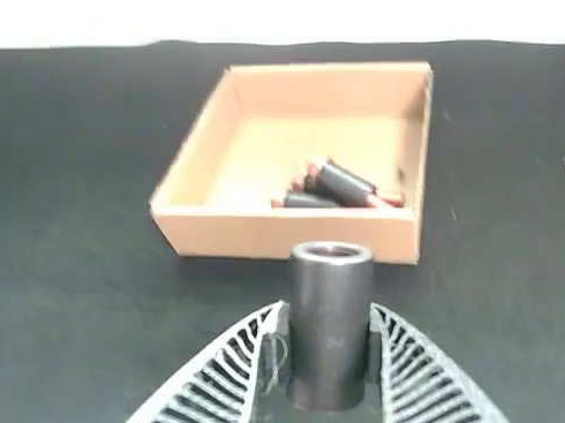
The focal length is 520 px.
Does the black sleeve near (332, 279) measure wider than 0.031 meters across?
no

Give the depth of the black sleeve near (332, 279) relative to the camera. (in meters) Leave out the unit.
0.114

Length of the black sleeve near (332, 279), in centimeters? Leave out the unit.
4.0

